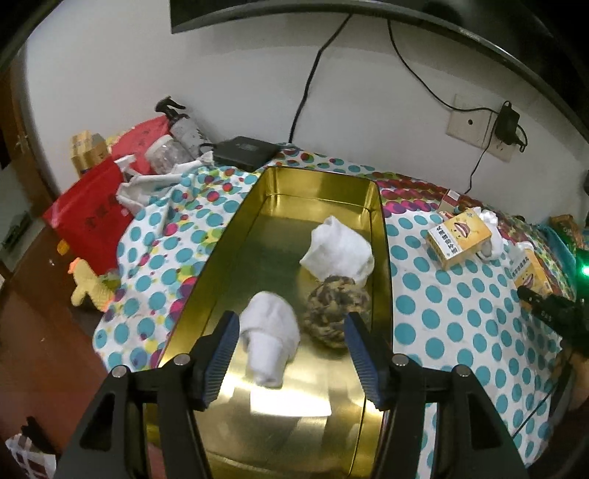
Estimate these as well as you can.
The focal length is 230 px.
Input: Tell me the distance between the camera and the spray bottle seen at (180,125). No need to be exact. Answer in a sentence.
Output: Measured from the camera, the spray bottle seen at (180,125) is 39 cm away.
Input: Say how far the camouflage sock ball seen at (337,309) is from the spray bottle seen at (180,125). No need to be exact. Answer in a sentence.
Output: The direct distance between the camouflage sock ball seen at (337,309) and the spray bottle seen at (180,125) works out to 49 cm.
Input: Farther one, the spot at (343,140) or the rolled white sock seen at (267,338)? Answer in a sentence.
Output: From the camera's viewpoint, the farther of the spot at (343,140) and the rolled white sock seen at (267,338) is the spot at (343,140).
Input: Could you estimate how far the camouflage sock ball seen at (337,309) is from the camera? No need to be exact. Answer in a sentence.
Output: In this image, the depth of the camouflage sock ball seen at (337,309) is roughly 16 cm.
Input: the depth at the spot at (418,111)? No need to be exact. Answer in a sentence.
Output: The spot at (418,111) sits 31 cm from the camera.
